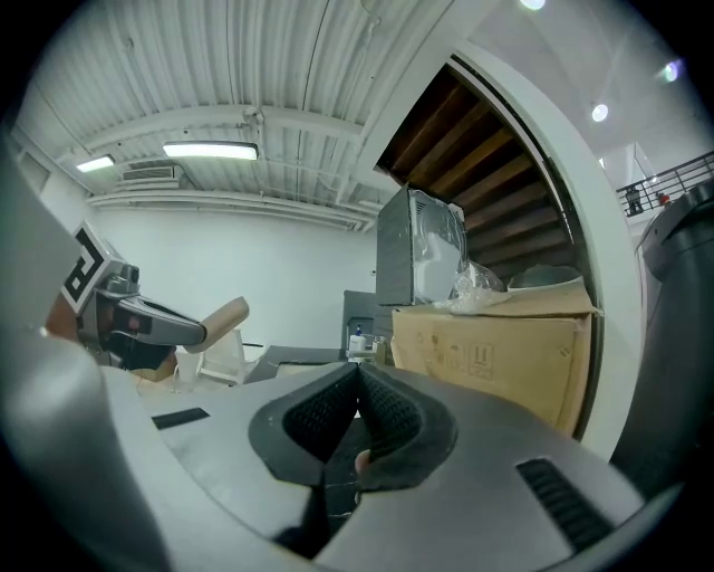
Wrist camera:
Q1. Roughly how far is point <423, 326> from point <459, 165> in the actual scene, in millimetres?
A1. Approx. 1716 millimetres

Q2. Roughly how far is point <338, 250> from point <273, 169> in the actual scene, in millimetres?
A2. Approx. 1643 millimetres

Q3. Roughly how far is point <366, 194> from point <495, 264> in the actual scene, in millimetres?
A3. Approx. 2054 millimetres

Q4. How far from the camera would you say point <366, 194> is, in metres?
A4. Approx. 2.408 metres

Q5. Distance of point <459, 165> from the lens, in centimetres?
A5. Approx. 129.7 centimetres

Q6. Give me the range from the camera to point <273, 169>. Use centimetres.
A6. Approx. 201.2 centimetres

